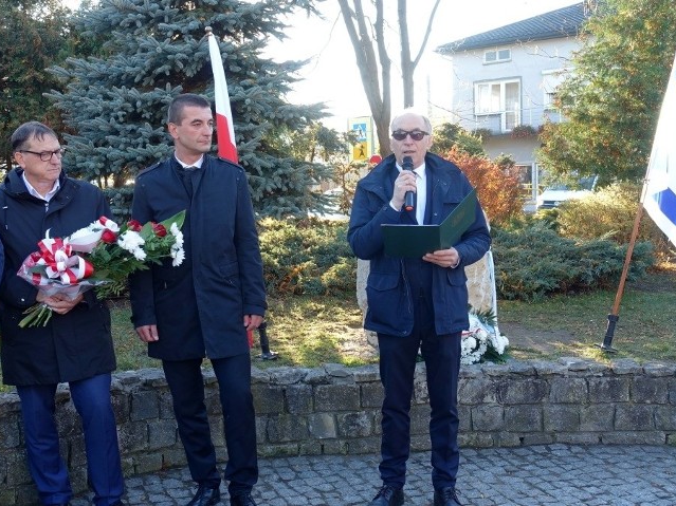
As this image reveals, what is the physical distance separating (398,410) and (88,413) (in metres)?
1.57

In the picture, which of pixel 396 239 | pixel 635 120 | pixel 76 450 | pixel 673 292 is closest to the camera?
pixel 396 239

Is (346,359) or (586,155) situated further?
(586,155)

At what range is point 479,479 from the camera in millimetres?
4662

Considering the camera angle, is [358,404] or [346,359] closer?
[358,404]

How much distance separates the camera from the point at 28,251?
12.5 feet

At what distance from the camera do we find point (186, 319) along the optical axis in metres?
3.93

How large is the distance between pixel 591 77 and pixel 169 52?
8.98 meters

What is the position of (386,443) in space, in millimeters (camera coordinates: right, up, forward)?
(255, -1001, 4186)

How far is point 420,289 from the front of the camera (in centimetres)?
404

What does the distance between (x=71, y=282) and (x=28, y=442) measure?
97 cm

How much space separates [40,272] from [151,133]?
4.30m

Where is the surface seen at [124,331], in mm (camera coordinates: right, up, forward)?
(-1956, -717, 7192)

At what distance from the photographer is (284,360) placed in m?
6.18

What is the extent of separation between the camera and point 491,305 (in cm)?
703

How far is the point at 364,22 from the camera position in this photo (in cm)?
1239

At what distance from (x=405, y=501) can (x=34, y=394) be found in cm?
202

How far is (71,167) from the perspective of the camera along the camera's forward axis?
7905 millimetres

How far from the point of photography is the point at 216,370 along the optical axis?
13.3 feet

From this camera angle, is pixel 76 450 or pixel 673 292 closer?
pixel 76 450

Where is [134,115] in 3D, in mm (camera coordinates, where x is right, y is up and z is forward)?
(-2049, 1388, 7931)

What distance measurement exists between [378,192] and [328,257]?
5.82 meters

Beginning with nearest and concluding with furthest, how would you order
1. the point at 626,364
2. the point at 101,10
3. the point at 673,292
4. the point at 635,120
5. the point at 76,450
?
the point at 76,450 → the point at 626,364 → the point at 101,10 → the point at 673,292 → the point at 635,120
